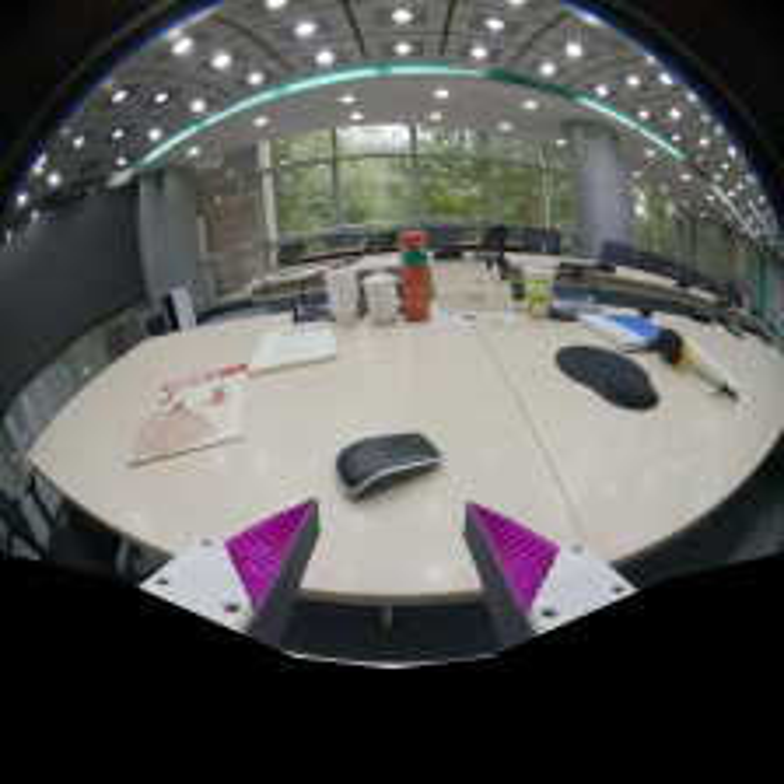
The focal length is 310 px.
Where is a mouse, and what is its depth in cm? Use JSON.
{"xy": [365, 467], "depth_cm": 28.8}
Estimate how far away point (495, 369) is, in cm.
49.9
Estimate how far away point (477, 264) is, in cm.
86.5
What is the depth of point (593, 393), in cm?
40.7
